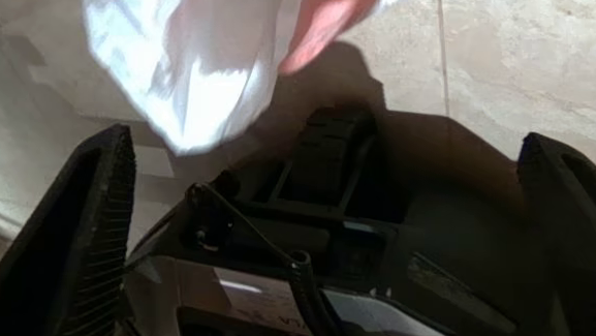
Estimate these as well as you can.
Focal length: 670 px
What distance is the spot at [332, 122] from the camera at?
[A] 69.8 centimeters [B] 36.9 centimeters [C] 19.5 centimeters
A
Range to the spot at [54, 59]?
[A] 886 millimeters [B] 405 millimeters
A
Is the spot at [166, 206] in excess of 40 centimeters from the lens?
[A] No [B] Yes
B
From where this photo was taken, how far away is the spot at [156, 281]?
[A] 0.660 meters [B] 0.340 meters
A
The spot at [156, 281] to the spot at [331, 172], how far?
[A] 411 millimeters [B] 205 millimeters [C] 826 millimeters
B
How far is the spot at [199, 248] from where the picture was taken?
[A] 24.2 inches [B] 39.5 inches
A
